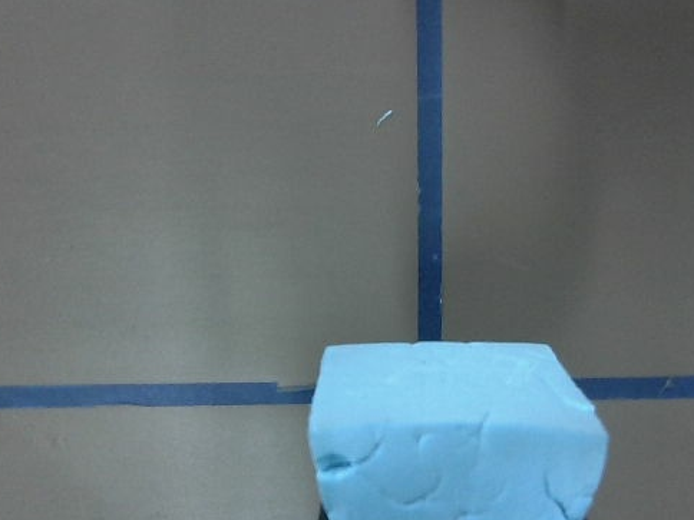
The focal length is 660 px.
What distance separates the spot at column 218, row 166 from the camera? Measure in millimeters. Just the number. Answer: 272
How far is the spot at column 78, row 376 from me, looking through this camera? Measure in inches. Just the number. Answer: 11.2
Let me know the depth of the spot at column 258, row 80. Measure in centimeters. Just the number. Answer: 26.7
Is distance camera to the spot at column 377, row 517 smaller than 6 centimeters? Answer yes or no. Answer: no
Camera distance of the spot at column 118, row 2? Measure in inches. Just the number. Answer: 10.5
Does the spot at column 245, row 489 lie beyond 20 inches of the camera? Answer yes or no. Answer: no
